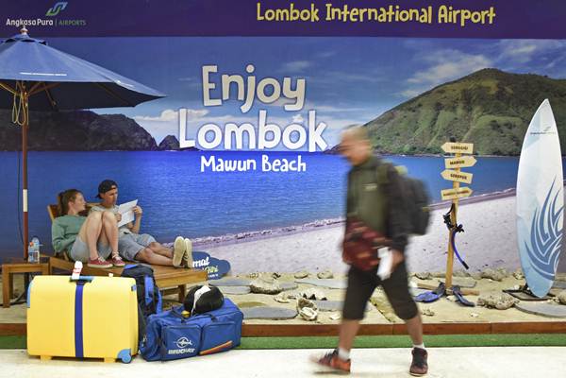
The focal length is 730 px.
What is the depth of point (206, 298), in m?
5.193
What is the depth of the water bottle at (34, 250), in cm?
633.2
